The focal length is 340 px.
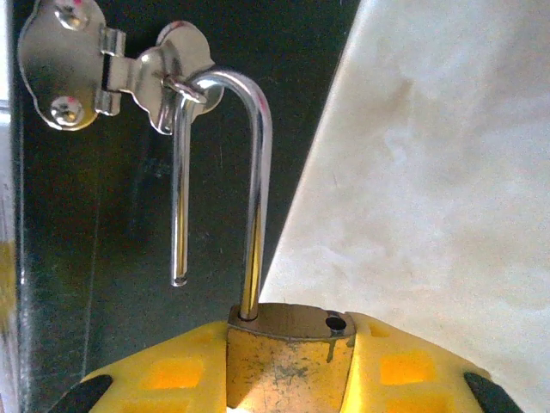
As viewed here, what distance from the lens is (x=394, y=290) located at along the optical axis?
10.4cm

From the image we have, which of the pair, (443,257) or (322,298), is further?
(322,298)

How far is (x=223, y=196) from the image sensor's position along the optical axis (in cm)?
12.0

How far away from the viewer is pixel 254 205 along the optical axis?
0.080 meters

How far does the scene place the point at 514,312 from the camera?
0.272 ft

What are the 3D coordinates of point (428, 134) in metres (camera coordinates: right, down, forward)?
(0.042, -0.021, 0.093)

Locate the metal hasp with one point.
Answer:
[102, 69]

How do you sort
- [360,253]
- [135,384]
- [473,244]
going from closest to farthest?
1. [135,384]
2. [473,244]
3. [360,253]

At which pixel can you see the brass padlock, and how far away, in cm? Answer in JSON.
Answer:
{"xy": [283, 345], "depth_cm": 7.6}

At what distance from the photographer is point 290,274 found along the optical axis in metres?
0.134

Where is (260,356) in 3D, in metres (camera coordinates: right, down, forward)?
(-0.003, 0.034, 0.077)

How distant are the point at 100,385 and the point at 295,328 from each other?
0.042 meters

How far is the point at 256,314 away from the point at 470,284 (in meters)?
0.057

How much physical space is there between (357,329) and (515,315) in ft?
0.129

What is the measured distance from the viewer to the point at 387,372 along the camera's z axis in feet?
0.236

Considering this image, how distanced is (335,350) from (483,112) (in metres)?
0.068

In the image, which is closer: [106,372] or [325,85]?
[106,372]

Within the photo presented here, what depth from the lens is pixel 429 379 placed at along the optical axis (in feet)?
0.207

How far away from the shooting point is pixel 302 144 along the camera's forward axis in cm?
12.0
